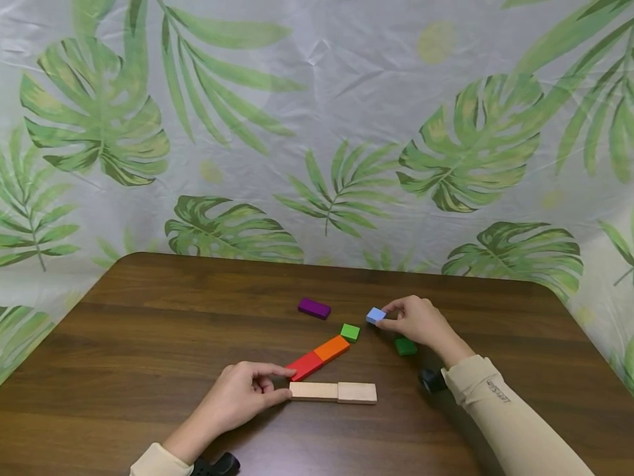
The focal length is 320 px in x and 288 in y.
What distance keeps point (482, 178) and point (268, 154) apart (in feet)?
1.24

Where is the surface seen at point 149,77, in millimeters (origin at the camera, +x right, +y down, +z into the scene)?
(-256, -274, 498)

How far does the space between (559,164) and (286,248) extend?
1.760 feet

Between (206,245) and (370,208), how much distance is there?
0.38 m

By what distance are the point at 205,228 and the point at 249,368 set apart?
1.168 ft

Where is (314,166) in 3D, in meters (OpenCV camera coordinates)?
(-0.004, -0.138, 0.552)

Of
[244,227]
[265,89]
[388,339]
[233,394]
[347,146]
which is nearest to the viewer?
[233,394]

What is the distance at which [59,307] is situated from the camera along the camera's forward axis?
564 millimetres

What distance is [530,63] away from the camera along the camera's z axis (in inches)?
17.23

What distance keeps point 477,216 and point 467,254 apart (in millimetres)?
115

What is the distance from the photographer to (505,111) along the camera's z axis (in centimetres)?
48.1

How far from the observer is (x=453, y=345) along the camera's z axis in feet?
1.47

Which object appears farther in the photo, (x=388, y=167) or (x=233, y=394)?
(x=388, y=167)

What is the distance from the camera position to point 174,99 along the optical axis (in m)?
0.51

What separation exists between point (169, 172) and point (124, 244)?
23.8 cm

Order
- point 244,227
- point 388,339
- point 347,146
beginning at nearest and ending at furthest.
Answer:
point 347,146 → point 388,339 → point 244,227

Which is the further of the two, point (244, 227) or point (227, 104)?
point (244, 227)

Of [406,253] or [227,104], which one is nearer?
[227,104]

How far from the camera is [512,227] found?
623 millimetres

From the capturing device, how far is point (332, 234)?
0.67m

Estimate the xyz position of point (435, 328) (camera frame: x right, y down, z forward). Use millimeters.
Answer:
(178, 152, 476)

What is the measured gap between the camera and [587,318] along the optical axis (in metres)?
0.63

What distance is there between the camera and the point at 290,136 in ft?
1.70
